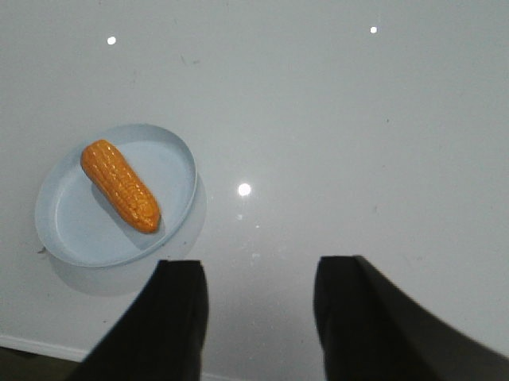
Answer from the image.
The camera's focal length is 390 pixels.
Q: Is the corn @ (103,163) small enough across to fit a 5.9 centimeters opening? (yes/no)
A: Yes
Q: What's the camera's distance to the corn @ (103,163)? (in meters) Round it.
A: 0.43
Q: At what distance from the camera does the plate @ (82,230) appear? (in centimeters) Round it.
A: 43
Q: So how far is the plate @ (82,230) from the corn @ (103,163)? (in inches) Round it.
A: 3
